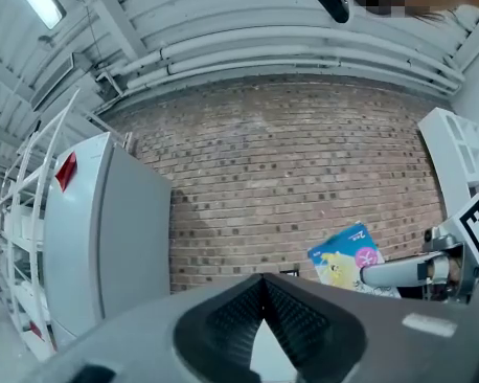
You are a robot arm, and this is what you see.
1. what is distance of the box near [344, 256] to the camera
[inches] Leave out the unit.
6.7
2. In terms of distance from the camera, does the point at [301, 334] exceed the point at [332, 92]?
no
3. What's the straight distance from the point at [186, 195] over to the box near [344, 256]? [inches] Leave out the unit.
40.8
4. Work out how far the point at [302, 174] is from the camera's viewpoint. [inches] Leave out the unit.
38.0
